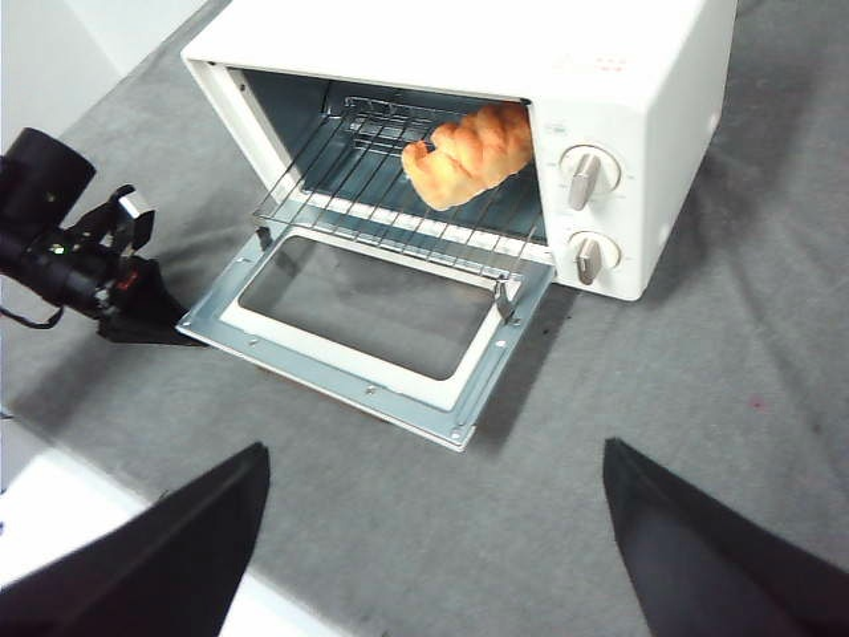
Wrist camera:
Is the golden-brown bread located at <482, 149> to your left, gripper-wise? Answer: no
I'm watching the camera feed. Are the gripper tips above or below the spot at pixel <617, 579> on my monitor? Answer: above
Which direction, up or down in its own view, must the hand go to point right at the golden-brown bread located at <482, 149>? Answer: up
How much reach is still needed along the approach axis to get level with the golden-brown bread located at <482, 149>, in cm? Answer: ~35.9 centimetres
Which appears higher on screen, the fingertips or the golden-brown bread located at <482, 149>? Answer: the golden-brown bread located at <482, 149>
